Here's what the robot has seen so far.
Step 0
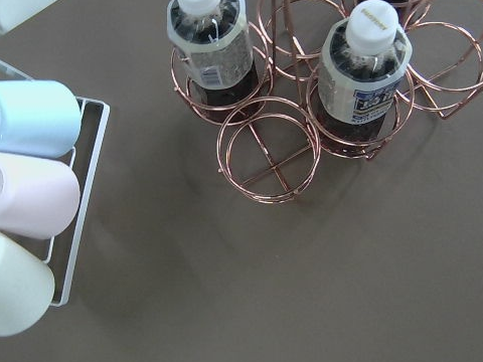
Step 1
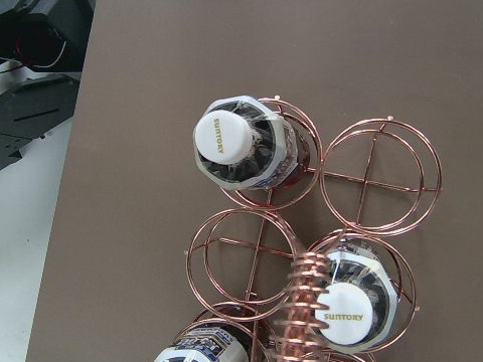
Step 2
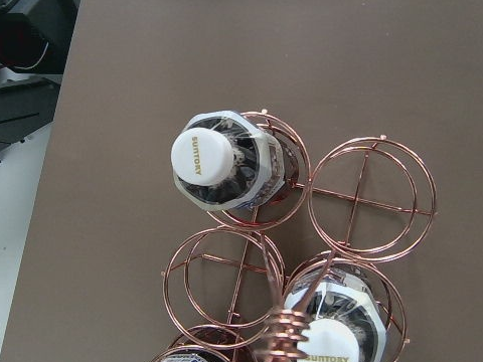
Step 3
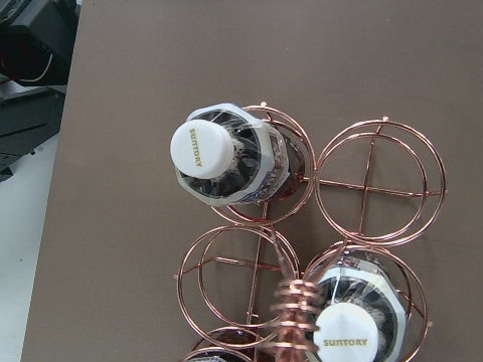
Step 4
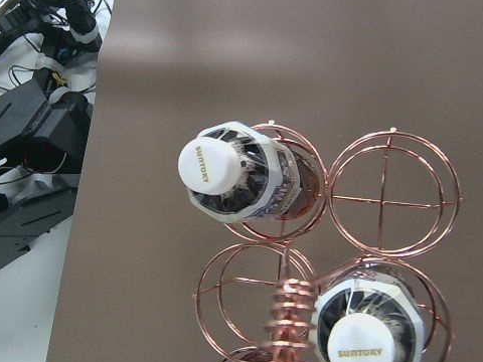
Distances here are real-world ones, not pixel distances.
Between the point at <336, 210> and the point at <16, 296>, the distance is 498 mm.
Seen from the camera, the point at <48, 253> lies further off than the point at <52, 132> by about 126 mm.
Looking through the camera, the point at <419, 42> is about 530 mm away.
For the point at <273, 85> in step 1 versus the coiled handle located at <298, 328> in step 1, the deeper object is the point at <273, 85> in step 1.
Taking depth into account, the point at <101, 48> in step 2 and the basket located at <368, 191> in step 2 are 303 mm apart.
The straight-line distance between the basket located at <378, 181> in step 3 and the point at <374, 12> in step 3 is 158 mm.
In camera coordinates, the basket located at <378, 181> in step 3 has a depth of 429 mm.
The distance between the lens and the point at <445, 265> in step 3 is 417 mm.
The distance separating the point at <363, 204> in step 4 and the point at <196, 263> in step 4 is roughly 203 mm.
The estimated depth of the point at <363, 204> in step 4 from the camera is 522 mm.
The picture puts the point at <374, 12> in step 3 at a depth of 436 mm.
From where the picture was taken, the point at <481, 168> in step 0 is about 475 mm away.
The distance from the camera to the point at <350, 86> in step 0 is 327 mm.
